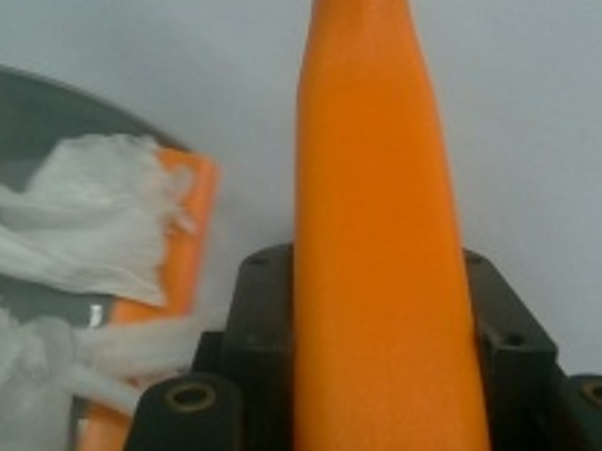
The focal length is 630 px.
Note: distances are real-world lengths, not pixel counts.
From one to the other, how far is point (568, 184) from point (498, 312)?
4.22 inches

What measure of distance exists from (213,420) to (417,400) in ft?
0.08

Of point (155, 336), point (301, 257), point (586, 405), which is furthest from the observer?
point (155, 336)

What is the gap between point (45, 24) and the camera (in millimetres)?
206

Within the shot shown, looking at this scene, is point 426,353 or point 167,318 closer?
point 426,353

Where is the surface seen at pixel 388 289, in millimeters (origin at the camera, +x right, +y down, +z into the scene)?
(11, 8, 82)

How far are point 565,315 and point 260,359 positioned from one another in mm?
106

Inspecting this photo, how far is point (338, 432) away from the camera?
72mm

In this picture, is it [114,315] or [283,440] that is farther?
[114,315]

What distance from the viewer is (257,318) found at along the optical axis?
3.35 inches

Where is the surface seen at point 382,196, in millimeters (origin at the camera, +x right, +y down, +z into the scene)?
(12, -4, 90)

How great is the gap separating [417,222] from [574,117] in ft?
0.41

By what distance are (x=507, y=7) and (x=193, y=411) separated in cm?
19.3

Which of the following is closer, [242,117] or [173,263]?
[173,263]

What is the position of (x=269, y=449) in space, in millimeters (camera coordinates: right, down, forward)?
(-4, 28, 78)

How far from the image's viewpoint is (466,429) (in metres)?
0.07

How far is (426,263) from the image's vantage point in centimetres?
8.4

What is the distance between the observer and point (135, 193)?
164 mm

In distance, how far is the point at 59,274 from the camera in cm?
14.5

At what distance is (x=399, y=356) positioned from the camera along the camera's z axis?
0.08 m

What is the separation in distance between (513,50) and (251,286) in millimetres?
149

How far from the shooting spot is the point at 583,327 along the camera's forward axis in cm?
15.4

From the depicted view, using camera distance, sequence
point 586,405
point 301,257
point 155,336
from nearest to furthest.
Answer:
point 586,405 < point 301,257 < point 155,336
